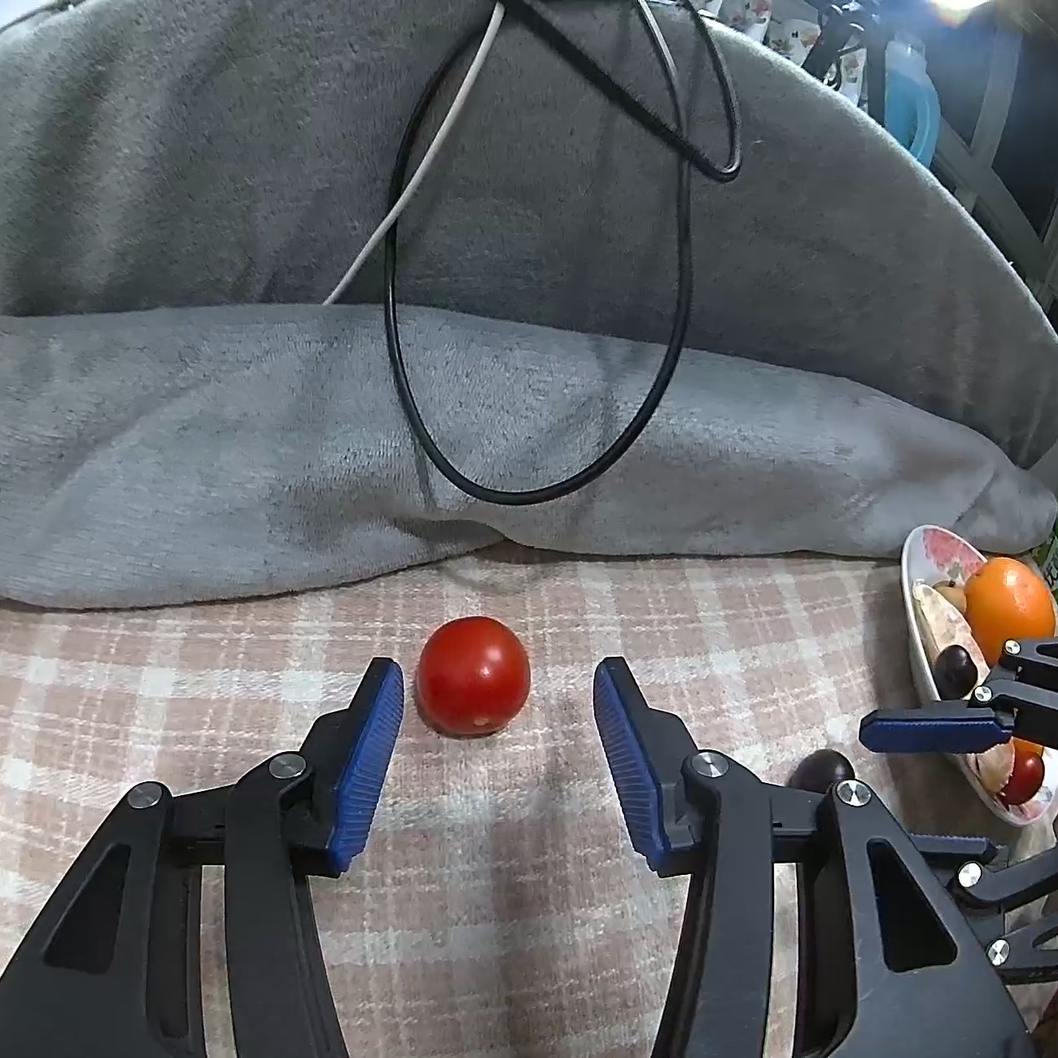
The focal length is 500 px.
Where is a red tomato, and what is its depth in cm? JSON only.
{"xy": [474, 676], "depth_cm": 12.6}
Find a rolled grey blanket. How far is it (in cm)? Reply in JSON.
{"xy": [265, 440], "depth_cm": 13.5}
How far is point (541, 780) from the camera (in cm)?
13.3
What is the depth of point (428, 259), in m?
0.146
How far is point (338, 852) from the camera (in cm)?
6.3
